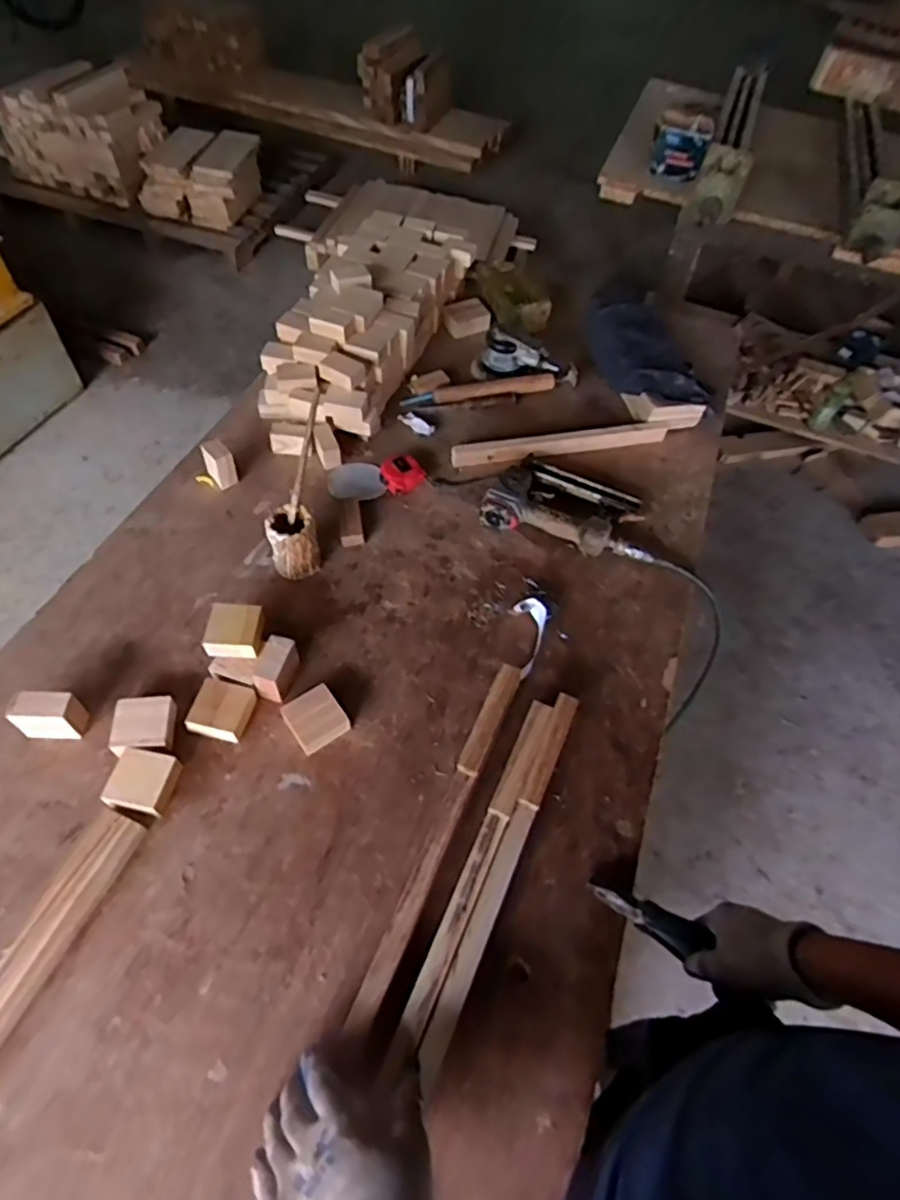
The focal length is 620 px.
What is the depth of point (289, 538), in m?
0.859
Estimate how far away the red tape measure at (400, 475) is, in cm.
102.1
